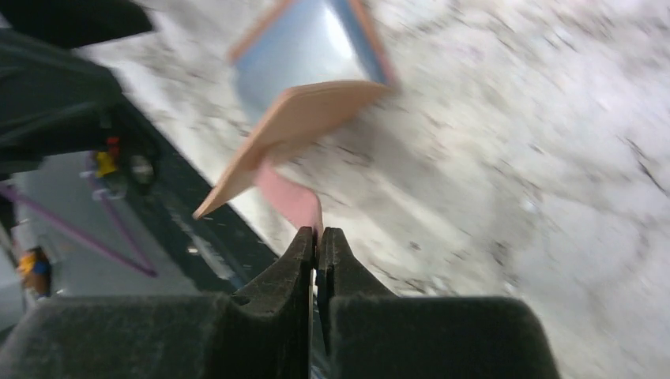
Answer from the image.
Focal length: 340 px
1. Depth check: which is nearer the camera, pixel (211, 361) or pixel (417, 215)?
pixel (211, 361)
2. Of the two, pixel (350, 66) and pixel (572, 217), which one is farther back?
pixel (350, 66)
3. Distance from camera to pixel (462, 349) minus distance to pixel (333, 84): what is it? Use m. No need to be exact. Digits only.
-0.11
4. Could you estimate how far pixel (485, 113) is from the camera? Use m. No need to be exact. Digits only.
0.16
